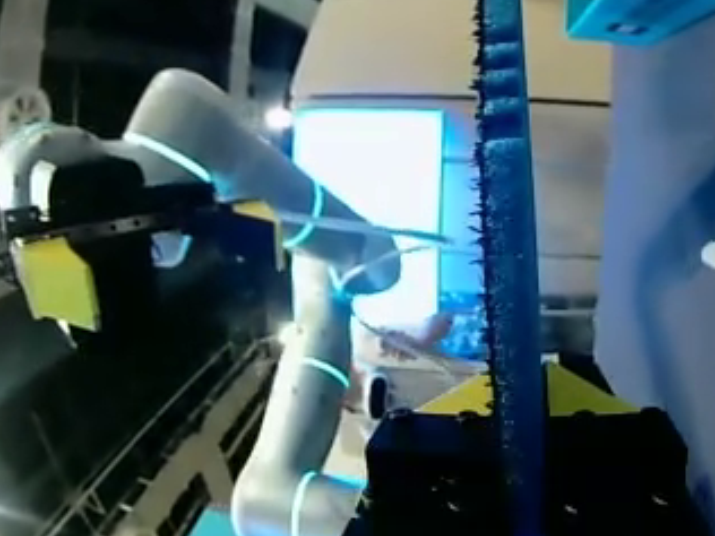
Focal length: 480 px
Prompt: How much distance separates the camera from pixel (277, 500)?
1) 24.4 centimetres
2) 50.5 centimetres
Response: 2

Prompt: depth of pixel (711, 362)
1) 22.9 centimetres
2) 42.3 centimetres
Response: 2

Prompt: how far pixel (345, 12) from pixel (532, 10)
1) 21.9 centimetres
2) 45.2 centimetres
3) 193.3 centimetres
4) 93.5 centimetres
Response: 4

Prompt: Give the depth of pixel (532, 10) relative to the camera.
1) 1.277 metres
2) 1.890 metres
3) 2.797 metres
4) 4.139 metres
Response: 2

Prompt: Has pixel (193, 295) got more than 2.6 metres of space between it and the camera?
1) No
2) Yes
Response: 2

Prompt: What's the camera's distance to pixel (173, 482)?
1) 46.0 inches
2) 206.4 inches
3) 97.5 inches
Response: 2

